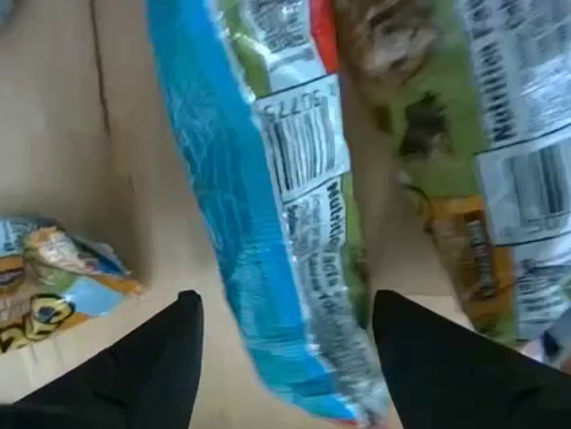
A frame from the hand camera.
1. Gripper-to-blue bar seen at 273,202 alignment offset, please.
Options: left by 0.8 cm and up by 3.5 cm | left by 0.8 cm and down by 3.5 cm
left by 0.8 cm and up by 3.5 cm
